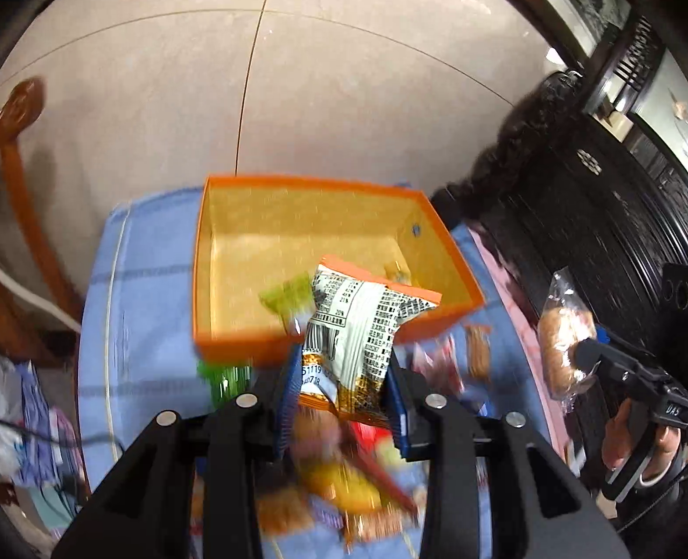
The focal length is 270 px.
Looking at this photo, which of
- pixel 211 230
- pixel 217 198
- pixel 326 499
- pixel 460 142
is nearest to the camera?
pixel 326 499

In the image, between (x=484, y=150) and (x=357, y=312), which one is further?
(x=484, y=150)

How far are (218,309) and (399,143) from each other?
41.2 centimetres

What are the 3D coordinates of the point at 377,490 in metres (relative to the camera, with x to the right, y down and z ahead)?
(0.033, 0.203, 0.200)

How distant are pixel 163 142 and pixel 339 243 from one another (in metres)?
0.335

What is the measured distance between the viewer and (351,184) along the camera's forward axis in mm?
370

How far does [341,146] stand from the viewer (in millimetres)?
424

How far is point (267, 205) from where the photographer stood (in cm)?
35.8

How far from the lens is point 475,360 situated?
377 millimetres

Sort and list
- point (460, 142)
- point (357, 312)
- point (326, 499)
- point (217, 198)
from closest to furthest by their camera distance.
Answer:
1. point (357, 312)
2. point (326, 499)
3. point (217, 198)
4. point (460, 142)

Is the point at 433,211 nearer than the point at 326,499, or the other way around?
the point at 326,499

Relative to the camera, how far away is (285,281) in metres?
0.375

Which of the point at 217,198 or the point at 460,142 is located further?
the point at 460,142

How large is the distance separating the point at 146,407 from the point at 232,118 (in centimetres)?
39.5

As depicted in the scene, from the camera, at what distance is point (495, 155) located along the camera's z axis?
42.2 centimetres

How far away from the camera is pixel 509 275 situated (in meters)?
0.551

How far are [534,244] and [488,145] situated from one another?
24.3 centimetres

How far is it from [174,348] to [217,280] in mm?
111

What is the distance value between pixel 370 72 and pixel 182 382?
0.484 meters

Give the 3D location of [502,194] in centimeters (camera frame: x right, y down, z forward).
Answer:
(36.4, -19.6, 52.2)

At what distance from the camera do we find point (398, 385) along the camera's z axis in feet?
0.298

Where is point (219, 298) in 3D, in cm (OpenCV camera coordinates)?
(-16.4, 2.4, 32.9)

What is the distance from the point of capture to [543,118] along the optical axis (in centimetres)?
34.4
